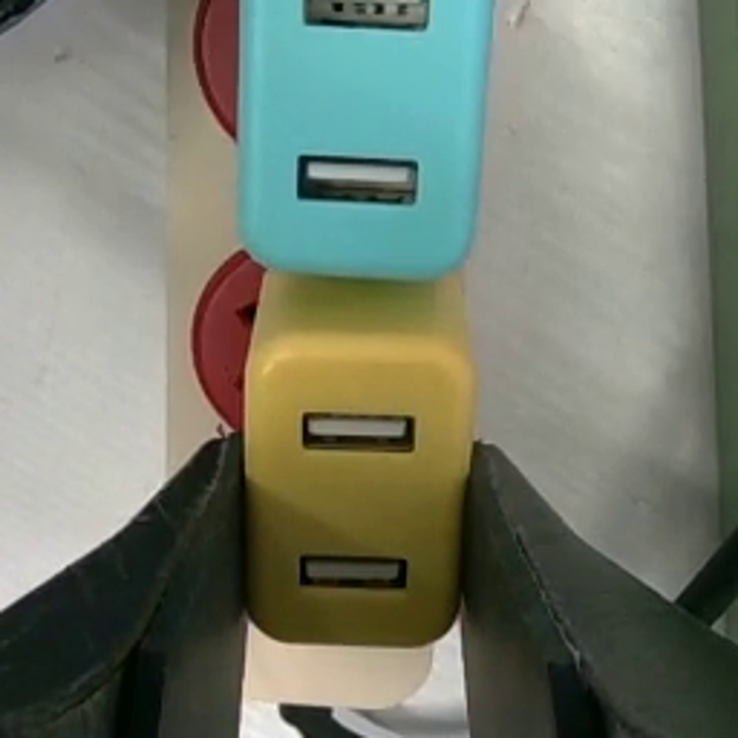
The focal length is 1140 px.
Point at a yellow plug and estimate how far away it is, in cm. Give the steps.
Location: (358, 367)
Endpoints: (246, 458), (468, 458)
Apparent size = 468 - 246 = 222 px
Actual size ≈ 2.6 cm
Depth = focal length × actual size / apparent size = 1140 × 2.6 / 222 = 13.4 cm
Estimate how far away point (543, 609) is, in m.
0.094
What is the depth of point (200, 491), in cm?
11.9
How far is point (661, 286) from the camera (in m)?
0.198
